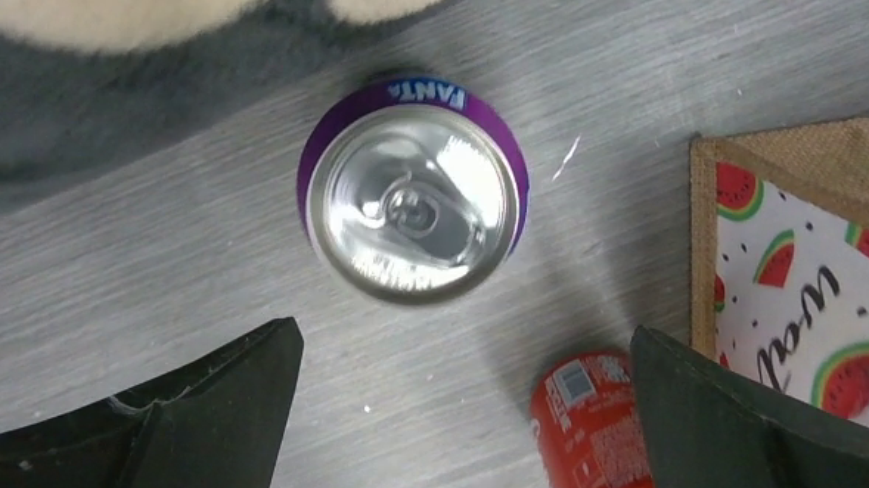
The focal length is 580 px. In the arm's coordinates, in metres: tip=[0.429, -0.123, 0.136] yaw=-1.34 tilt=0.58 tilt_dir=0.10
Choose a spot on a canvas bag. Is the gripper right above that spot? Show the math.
Canvas bag: at (818, 220)
Spot straight below the gripper: (443, 222)
Error right in the image: about 0.133 m
Error up in the image: about 0.016 m
Image right, in the arm's axes = (cos(yaw), sin(yaw)) = (cos(-1.34), sin(-1.34)) = (0.229, -0.973)
Image up, in the arm's axes = (-sin(yaw), cos(yaw)) = (0.973, 0.229)
Move = error right * image right + error up * image up = 0.133 * (0.229, -0.973) + 0.016 * (0.973, 0.229) = (0.046, -0.126) m
Goal = tip + move = (0.429, -0.123) + (0.046, -0.126) = (0.475, -0.249) m
Length of the move = sqrt(0.046^2 + (-0.126)^2) = 0.134 m
Lined up (within 0.02 m)? 0.134 >= 0.02, so no
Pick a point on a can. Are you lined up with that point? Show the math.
Can: at (410, 185)
Spot straight below the gripper: (443, 222)
Error right in the image: about -0.013 m
Error up in the image: about 0.038 m
Image right, in the arm's axes = (cos(yaw), sin(yaw)) = (cos(-1.34), sin(-1.34)) = (0.229, -0.973)
Image up, in the arm's axes = (-sin(yaw), cos(yaw)) = (0.973, 0.229)
Move = error right * image right + error up * image up = -0.013 * (0.229, -0.973) + 0.038 * (0.973, 0.229) = (0.034, 0.021) m
Goal = tip + move = (0.429, -0.123) + (0.034, 0.021) = (0.463, -0.102) m
Length of the move = sqrt(0.034^2 + 0.021^2) = 0.040 m
Lined up (within 0.02 m)? 0.040 >= 0.02, so no
